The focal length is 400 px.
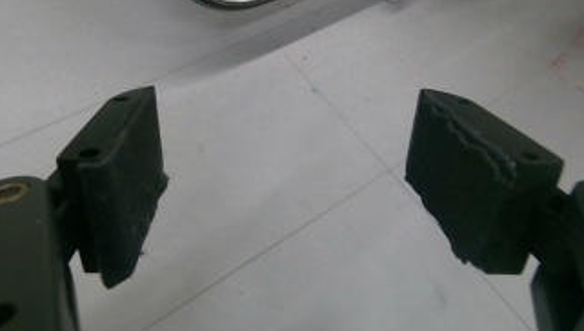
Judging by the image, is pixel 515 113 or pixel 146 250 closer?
pixel 146 250

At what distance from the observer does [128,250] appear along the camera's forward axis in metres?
0.081

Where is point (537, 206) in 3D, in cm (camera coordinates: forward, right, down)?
(7.9, 4.7, 0.8)

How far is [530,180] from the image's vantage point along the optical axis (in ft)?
0.252

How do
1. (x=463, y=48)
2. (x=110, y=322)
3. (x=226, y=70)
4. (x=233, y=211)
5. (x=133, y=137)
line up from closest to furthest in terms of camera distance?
(x=133, y=137)
(x=110, y=322)
(x=233, y=211)
(x=226, y=70)
(x=463, y=48)

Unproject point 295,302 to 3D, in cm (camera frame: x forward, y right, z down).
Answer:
(13.8, 0.1, 4.7)

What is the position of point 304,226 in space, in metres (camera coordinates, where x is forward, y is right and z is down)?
(0.152, 0.005, 0.023)

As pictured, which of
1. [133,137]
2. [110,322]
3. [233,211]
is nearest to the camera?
[133,137]

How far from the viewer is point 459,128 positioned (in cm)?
9.0

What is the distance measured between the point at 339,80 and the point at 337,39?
28 mm

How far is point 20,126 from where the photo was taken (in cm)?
15.6

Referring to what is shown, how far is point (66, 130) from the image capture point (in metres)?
0.157

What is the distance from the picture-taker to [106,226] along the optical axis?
0.253 ft

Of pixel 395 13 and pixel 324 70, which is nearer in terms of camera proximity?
pixel 324 70

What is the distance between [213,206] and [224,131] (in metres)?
0.034

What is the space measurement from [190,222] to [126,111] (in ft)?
0.216

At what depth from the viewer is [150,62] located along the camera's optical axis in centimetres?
18.0

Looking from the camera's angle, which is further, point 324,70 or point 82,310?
point 324,70

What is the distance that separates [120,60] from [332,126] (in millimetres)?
103

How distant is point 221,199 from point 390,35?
0.126 m

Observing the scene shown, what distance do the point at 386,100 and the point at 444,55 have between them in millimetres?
47

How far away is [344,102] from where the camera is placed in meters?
0.183

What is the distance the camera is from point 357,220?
0.511 feet
